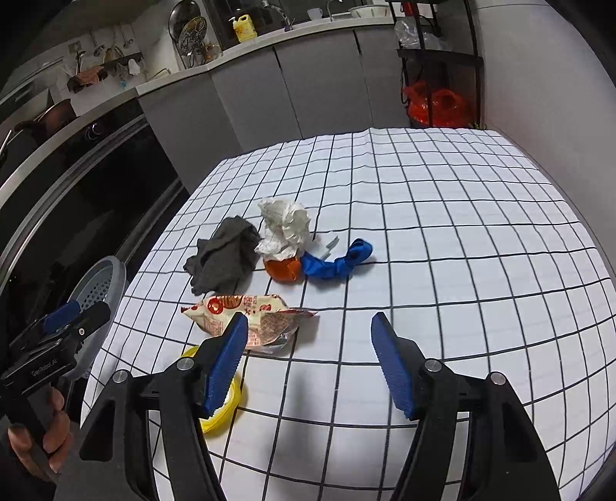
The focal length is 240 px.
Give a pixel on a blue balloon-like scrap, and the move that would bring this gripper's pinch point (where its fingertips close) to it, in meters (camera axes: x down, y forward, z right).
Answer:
[337,262], offset (-0.037, 0.075, 0.023)

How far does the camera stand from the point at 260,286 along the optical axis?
232 mm

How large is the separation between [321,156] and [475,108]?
0.600m

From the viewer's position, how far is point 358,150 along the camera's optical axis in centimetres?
37.8

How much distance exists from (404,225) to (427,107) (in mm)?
594

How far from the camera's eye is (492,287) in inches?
6.37

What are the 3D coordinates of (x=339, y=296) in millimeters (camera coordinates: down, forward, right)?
(29, 202, 26)

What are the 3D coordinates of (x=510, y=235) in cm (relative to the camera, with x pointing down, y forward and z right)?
(-3.0, 18.7, 21.9)

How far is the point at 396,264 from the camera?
20.8 cm

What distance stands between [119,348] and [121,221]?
491 mm

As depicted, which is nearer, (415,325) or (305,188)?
(415,325)

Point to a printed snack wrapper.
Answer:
[250, 314]

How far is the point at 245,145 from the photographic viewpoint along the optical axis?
3.716 ft

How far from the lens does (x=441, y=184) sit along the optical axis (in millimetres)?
267

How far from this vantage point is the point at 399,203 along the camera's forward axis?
0.862 ft

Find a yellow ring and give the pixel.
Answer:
(225, 405)

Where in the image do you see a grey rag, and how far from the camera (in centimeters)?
(225, 256), 22.1 centimeters

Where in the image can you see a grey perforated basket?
(98, 287)

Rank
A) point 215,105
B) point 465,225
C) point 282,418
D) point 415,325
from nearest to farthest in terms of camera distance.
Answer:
point 282,418, point 415,325, point 465,225, point 215,105

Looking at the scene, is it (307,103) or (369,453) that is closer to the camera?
(369,453)

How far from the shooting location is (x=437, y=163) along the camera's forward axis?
11.89 inches

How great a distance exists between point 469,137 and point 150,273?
2.058 ft
